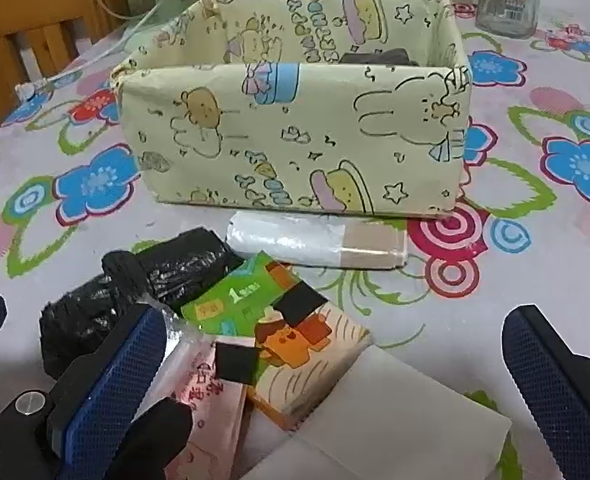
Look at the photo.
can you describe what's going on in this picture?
a pale yellow box with a cartoon print sits on a table covered with a colourful flowery cloth. in front of it are a few small things, including a crinkled black bundle, a green and orange cartoon packet, a pinkish packet and something plain white. dark gripper fingers show at the lower left and right edges.
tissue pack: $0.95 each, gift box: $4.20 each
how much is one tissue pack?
one tissue pack costs $0.95.
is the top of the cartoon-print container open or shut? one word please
open
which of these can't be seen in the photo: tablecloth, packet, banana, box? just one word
banana
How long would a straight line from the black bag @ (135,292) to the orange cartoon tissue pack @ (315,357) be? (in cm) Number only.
9.2
